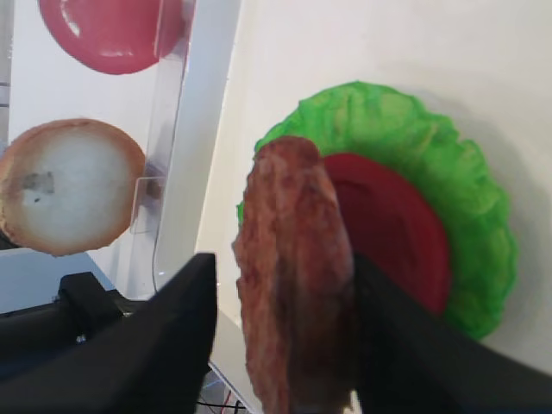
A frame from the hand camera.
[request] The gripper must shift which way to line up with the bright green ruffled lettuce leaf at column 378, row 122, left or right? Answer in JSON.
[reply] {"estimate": "right"}
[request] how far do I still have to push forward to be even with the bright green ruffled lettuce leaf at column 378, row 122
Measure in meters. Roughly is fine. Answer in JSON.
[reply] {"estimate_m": 0.05}
